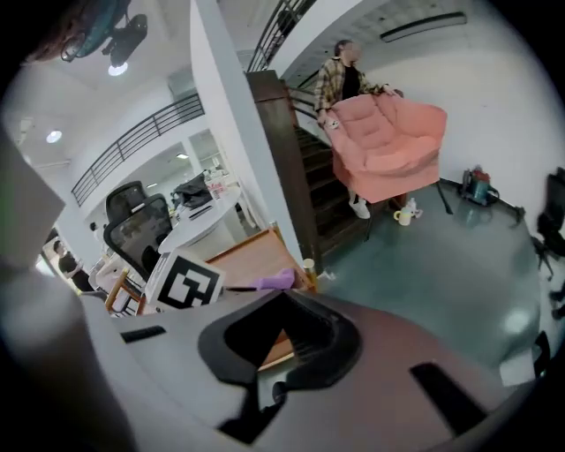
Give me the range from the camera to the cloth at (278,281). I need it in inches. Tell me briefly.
Close to 9.6 in.

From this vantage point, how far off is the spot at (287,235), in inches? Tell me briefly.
I'd estimate 28.0 in.

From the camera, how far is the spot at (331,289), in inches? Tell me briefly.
It's roughly 34.3 in from the lens.

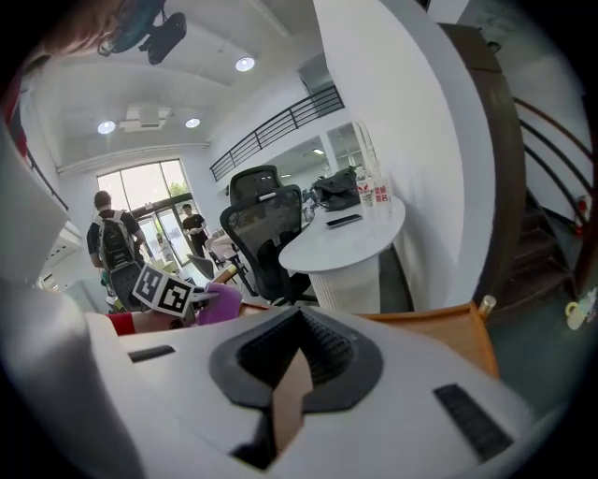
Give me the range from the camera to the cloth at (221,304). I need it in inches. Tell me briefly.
Close to 12.5 in.

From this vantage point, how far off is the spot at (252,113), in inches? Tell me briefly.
I'd estimate 140.5 in.

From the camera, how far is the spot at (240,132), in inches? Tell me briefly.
It's roughly 156.6 in from the lens.

